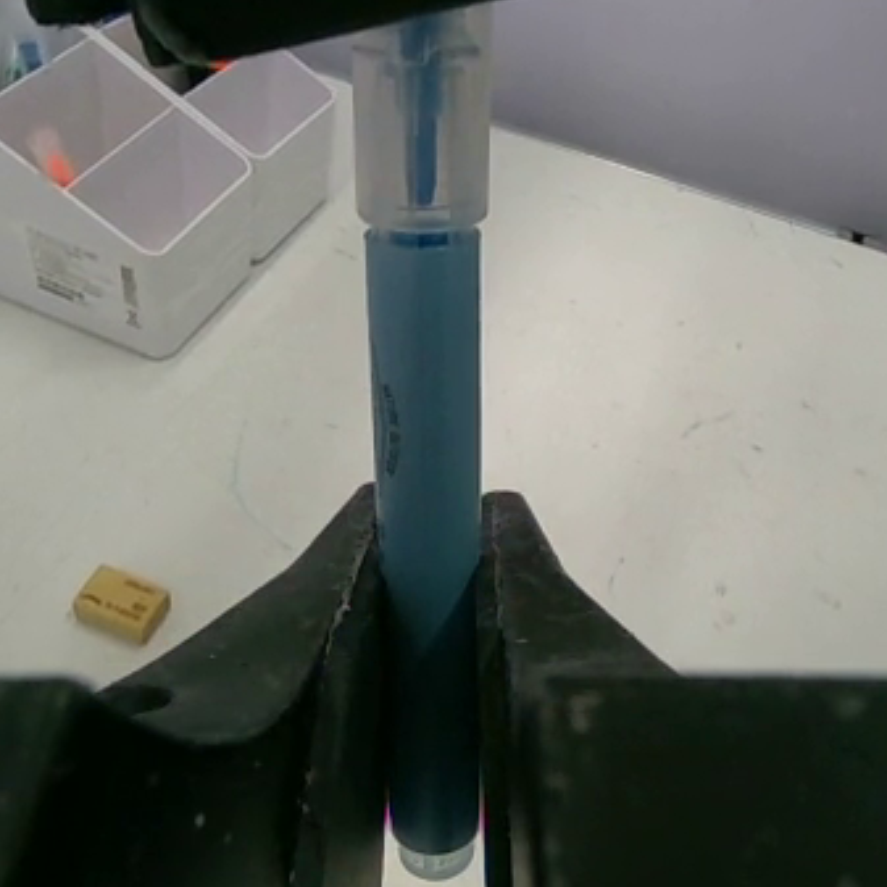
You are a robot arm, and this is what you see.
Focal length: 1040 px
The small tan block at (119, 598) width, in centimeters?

2.6

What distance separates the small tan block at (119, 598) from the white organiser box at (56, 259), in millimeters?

186

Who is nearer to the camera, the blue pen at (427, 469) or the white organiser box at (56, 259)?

blue pen

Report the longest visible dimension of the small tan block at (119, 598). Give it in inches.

1.5

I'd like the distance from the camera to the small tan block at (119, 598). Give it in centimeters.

42.2

